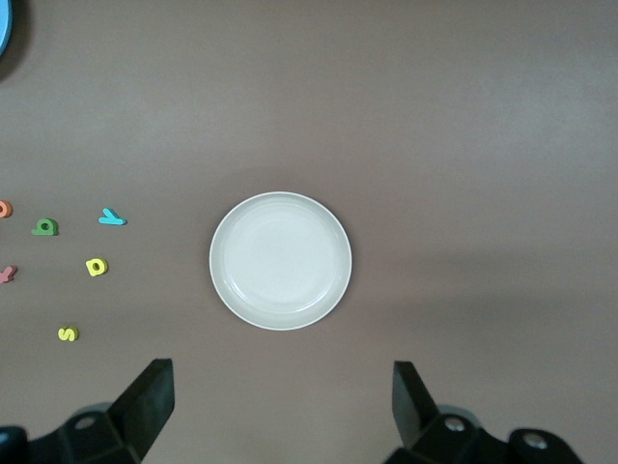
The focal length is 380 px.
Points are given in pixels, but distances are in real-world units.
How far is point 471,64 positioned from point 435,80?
2.10 inches

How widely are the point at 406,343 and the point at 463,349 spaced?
0.289 feet

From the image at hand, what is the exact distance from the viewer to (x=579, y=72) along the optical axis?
1.649 feet

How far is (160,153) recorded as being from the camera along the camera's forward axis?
52.3 centimetres

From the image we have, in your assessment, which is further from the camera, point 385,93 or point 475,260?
point 475,260

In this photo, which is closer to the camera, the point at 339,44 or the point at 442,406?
the point at 339,44

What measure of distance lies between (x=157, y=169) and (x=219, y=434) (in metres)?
0.42

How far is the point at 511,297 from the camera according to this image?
1.815ft

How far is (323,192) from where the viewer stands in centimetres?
53.0

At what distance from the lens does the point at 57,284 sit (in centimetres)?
55.6

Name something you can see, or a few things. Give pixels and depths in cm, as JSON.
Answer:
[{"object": "beige plate", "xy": [281, 262], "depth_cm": 54.1}]

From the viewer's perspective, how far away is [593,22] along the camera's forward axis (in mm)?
493

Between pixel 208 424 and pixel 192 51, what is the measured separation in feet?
1.83

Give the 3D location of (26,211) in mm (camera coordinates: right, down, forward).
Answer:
(-414, -32, 537)

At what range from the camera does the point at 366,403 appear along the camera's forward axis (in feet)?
1.91

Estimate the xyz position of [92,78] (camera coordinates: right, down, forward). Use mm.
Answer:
(-301, -212, 508)

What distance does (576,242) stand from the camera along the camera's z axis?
0.54 metres
